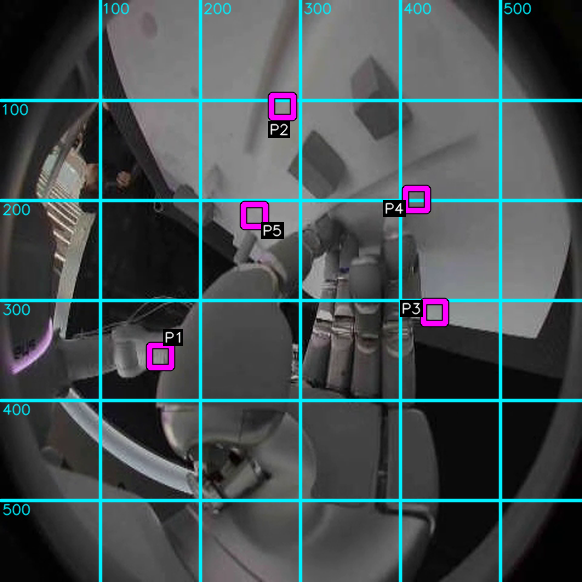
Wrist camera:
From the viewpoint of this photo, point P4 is 6.6 cm away.
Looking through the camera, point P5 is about 17.0 cm away.
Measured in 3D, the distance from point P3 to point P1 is 51.4 cm.
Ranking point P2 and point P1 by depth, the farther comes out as point P1.
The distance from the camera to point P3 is 14.0 cm.
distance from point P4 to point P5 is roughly 15.0 cm
